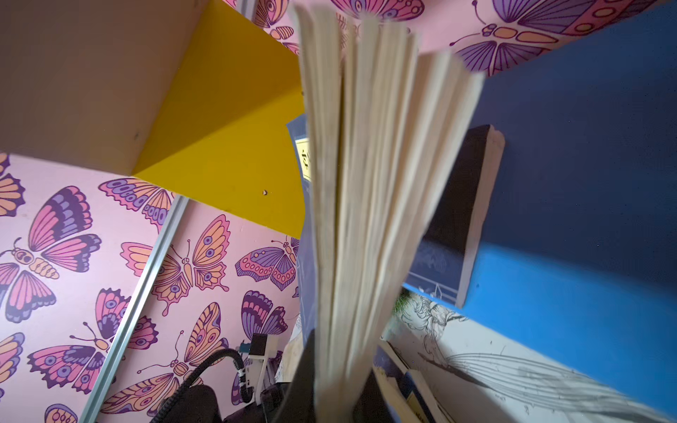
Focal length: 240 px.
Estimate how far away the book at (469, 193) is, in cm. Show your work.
Real size ≈ 13.5 cm
Edge pixels: (432, 299), (493, 126)
Size in the image = sqrt((493 - 432)^2 + (299 - 126)^2) = 183 px
Depth = focal length * real size / size in the image = 240 * 13.5 / 183 = 17.7 cm
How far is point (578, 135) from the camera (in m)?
0.148
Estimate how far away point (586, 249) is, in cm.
12.8
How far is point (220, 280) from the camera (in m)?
0.655
